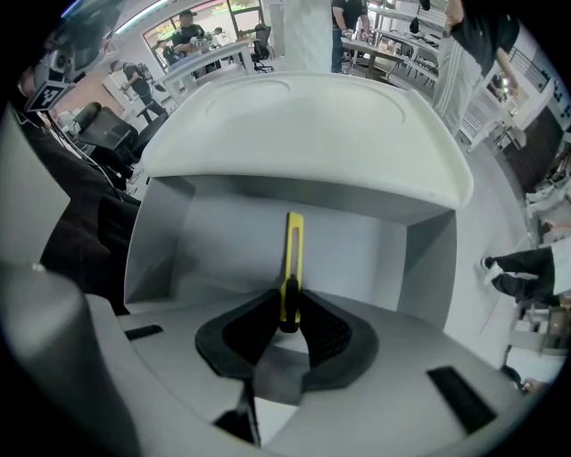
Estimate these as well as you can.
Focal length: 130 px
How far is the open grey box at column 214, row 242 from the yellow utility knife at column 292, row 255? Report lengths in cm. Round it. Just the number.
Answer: 7
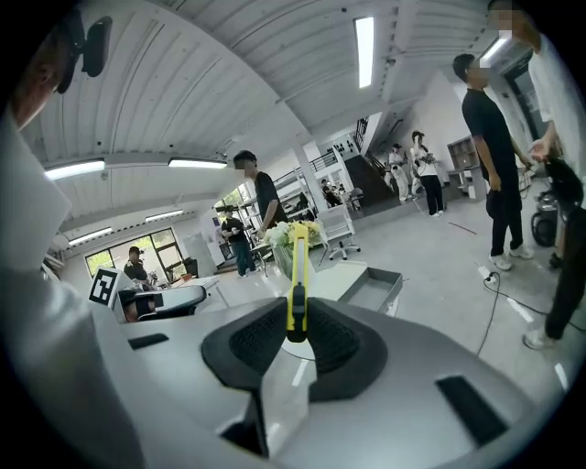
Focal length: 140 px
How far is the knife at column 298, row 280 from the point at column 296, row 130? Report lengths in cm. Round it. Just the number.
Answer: 366
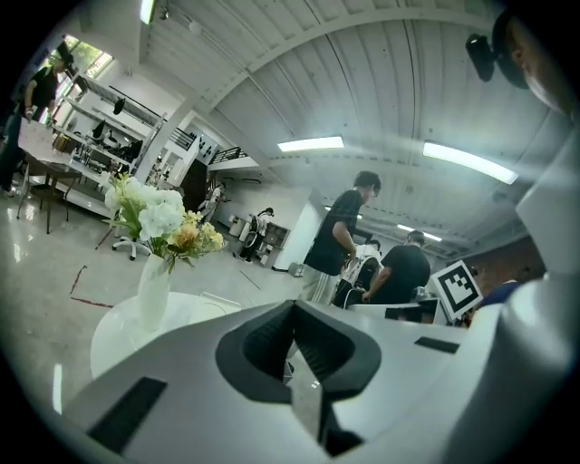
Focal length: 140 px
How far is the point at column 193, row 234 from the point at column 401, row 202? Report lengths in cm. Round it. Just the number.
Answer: 378
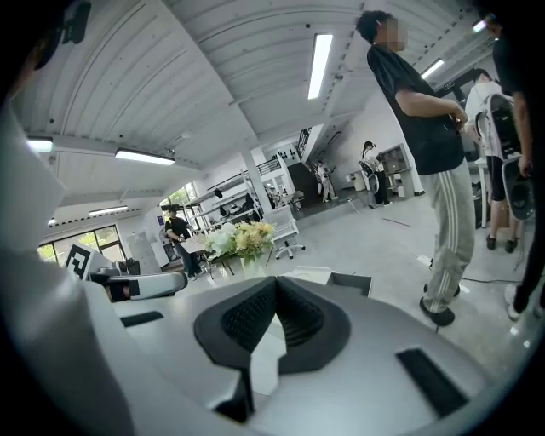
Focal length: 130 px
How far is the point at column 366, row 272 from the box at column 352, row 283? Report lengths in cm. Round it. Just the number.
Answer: 114
